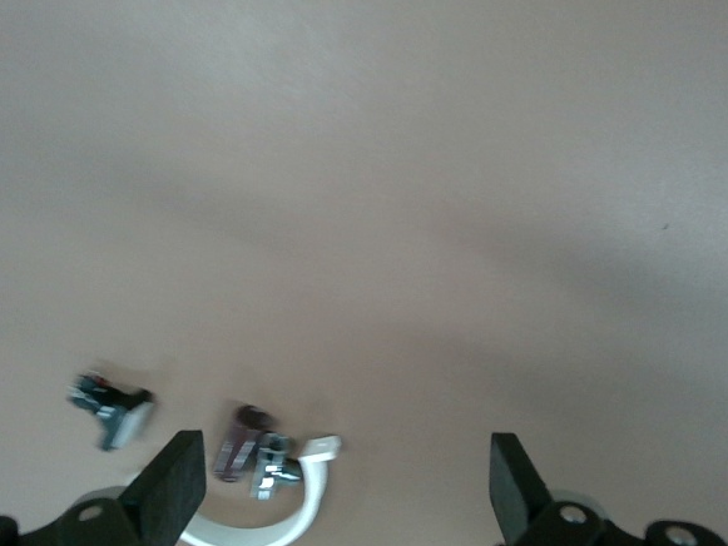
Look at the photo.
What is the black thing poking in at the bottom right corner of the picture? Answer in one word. Gripper
Find the distance between point <488, 522> and the camera. ~42.0 cm
Guess how far point <50, 219> is from the lens. ~39.4 cm
Say how far point <663, 68> is from the white curved clip at <267, 535>. ~48.4 cm
Tell me how far into the scene the white curved clip at <267, 535> sits, measured from the camera. ~43.6 cm
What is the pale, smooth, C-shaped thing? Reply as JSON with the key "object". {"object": "white curved piece, like a half ring"}
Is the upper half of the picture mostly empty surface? Yes, the upper half is almost entirely bare surface.
